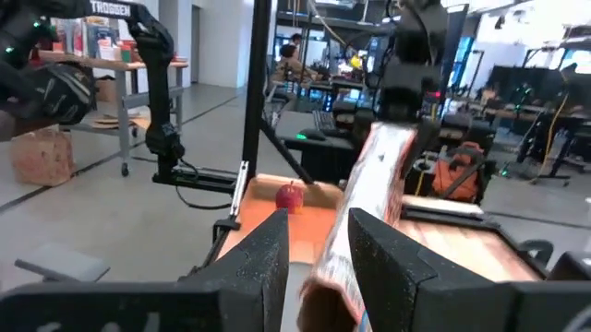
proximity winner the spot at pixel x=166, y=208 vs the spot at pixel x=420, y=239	The spot at pixel x=420, y=239
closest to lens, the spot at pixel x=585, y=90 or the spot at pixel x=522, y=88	The spot at pixel x=585, y=90
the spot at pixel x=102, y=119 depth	2.80 m
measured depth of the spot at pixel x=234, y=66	6.28 m
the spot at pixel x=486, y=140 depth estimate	3.98 m
